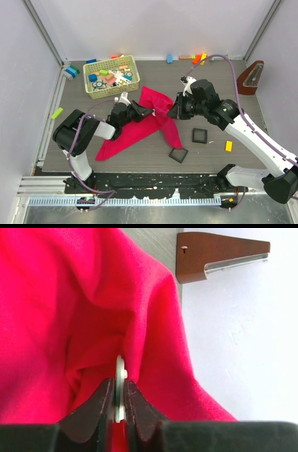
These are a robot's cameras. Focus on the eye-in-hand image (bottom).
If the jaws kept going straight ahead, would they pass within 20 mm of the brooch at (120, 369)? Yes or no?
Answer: Yes.
